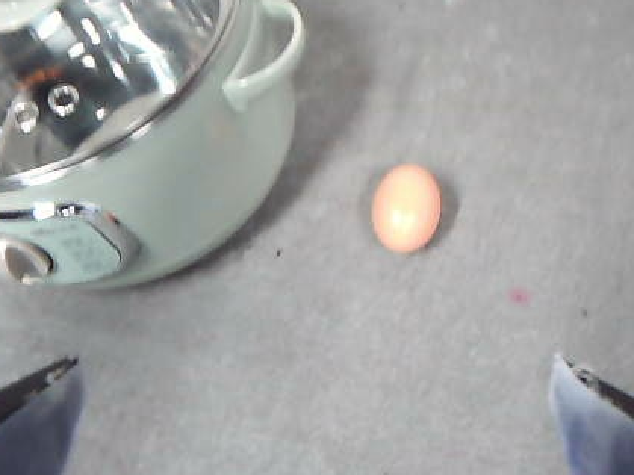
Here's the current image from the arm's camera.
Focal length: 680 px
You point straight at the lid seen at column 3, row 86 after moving 21.7 cm left and 0.5 cm up.
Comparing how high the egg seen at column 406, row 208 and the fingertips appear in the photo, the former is higher.
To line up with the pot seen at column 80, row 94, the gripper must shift left.
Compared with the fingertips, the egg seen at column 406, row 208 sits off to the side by 4.5 cm right.
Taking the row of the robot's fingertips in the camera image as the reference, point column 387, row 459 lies below it.
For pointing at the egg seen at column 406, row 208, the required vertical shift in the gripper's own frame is down.
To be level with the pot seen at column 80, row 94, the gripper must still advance 37.9 cm.
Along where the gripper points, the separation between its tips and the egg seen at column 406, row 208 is 27.5 cm.
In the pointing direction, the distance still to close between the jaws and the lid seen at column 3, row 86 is 34.7 cm.
